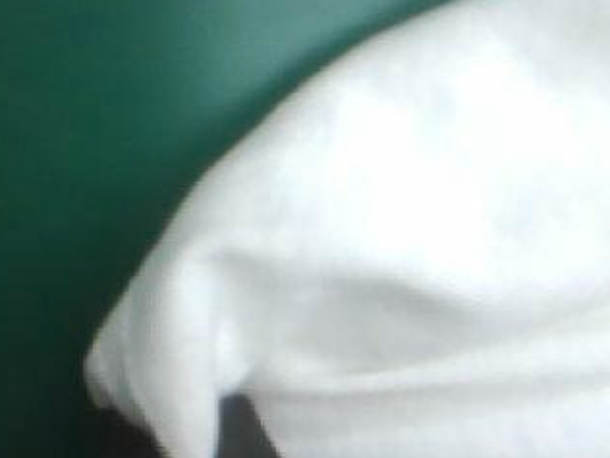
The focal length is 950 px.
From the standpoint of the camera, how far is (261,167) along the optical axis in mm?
111

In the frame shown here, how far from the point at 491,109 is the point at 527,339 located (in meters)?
0.03

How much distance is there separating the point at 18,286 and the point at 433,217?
50mm

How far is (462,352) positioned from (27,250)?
0.06 meters

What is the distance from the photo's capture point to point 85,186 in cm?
10.9

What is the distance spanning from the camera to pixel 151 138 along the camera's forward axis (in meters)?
0.11

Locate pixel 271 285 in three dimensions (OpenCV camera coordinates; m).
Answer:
(-0.004, 0.007, 0.113)

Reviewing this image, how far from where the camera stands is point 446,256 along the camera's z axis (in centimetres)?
11.6

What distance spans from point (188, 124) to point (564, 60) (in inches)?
1.76

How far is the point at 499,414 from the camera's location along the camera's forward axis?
0.414 ft

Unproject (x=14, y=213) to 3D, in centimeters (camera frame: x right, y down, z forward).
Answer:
(-3.4, -0.2, 10.9)

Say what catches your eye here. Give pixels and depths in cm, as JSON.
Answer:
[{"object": "T-shirt", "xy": [502, 242], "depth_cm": 11.9}]

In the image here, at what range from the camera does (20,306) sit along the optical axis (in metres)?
0.11

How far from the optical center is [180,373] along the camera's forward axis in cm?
10.6

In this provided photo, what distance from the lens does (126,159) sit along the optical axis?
0.11 metres
